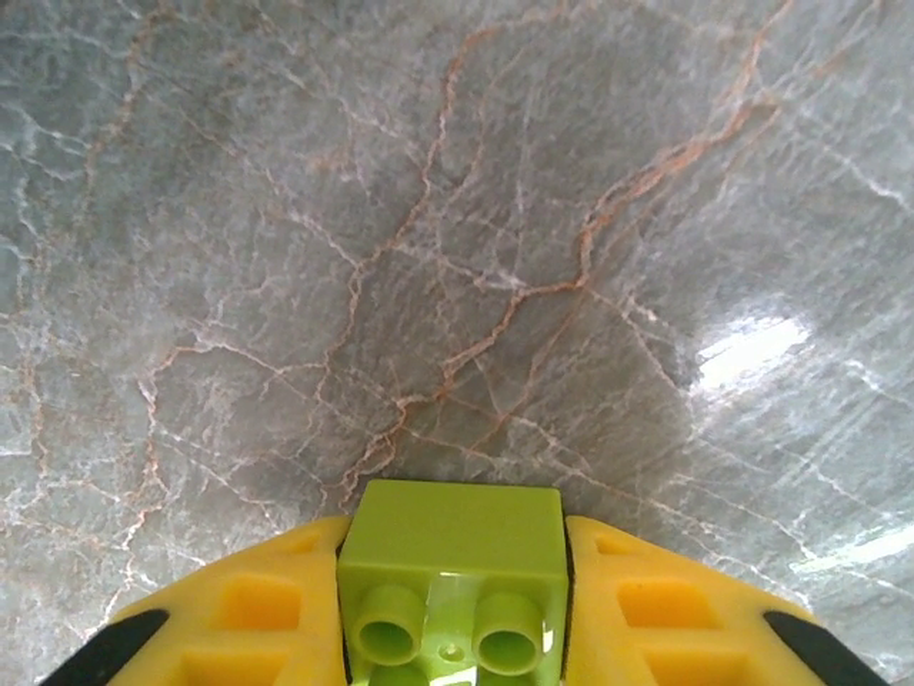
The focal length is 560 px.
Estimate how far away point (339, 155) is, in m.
0.07
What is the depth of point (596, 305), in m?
0.08
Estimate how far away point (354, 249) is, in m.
0.08
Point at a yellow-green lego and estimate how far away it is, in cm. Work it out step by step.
Location: (452, 570)
Endpoints: (339, 583), (567, 583)
Size in the image = 567 - 339 = 228 px
Actual size: about 3.0 cm
Depth = focal length * actual size / size in the image = 560 * 3.0 / 228 = 7.4 cm
